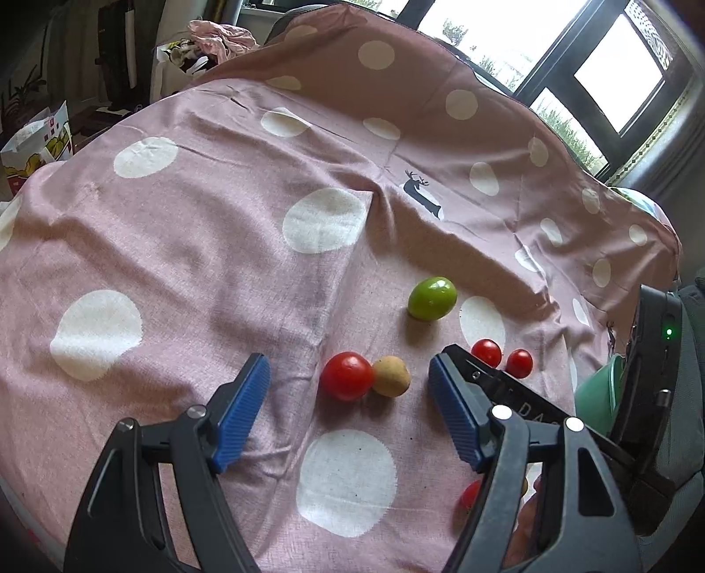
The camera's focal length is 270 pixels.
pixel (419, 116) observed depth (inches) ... 16
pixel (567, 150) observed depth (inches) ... 17
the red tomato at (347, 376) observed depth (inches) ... 6
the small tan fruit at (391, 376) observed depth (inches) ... 6
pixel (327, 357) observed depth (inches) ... 6
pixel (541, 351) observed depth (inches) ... 10
